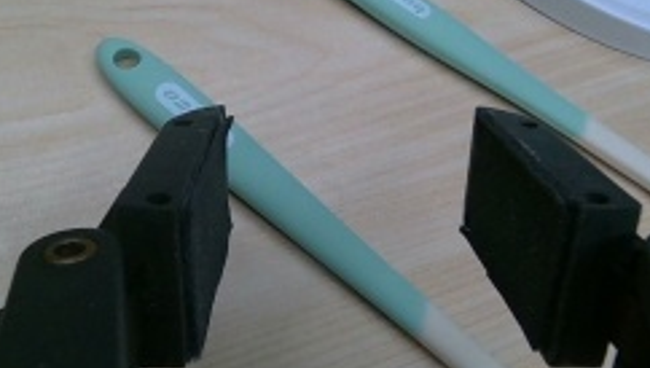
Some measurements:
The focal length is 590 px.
| depth order the teal-handled spatula at [455, 47] vs the teal-handled pastry brush at [280, 189] - farther | the teal-handled spatula |
| point [511, 151] camera depth | 9.4 centimeters |
| depth of point [181, 57] | 16.2 centimeters |
